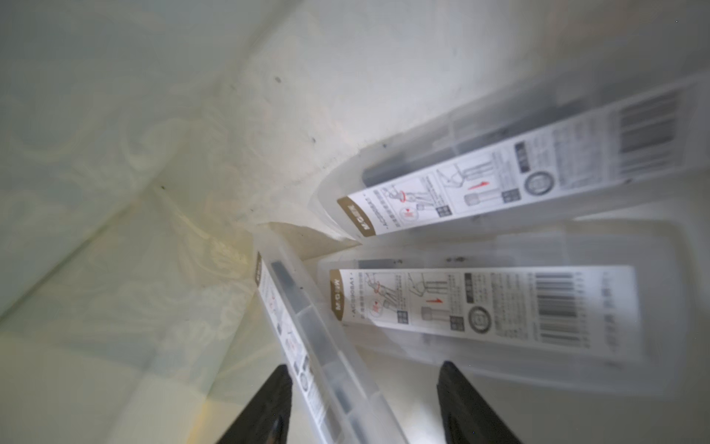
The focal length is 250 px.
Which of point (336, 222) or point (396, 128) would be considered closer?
point (396, 128)

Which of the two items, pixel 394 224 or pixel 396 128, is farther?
pixel 394 224

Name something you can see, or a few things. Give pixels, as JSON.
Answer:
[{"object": "clear compass set case", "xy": [307, 346]}]

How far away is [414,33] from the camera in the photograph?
0.070 metres

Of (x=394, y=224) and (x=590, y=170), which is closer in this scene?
(x=590, y=170)

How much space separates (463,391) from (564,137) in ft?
0.246

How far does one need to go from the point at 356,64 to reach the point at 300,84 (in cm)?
2.4

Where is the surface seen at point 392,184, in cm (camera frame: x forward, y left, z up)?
(10.0, -1.4, 1.7)

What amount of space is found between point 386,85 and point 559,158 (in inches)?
2.20

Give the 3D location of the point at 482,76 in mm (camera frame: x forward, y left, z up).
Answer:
(72, -36, 41)

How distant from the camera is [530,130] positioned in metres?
0.072

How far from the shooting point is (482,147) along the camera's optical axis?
79 mm

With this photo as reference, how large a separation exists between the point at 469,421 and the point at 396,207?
0.233 ft

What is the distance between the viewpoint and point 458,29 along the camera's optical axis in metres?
0.067

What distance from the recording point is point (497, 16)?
0.064 meters

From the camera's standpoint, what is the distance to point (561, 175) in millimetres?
75

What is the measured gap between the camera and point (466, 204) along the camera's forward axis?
0.094 meters

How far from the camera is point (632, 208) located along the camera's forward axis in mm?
76
